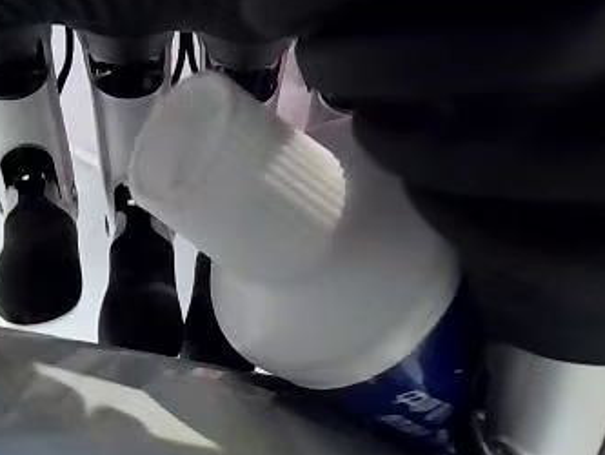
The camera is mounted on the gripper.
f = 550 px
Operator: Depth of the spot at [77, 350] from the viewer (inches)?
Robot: Around 3.1 in.
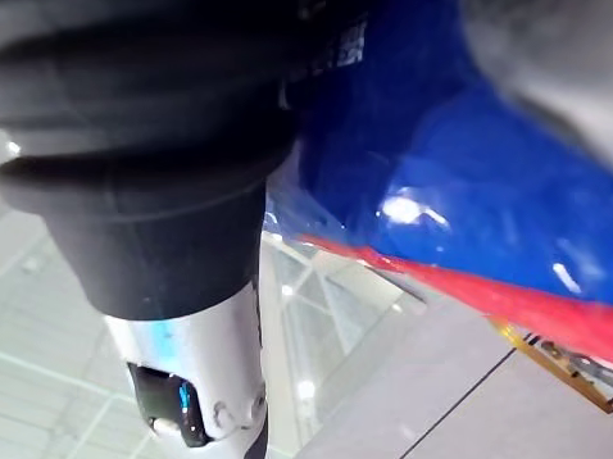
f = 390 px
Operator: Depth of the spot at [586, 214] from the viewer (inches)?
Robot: Around 2.0 in.
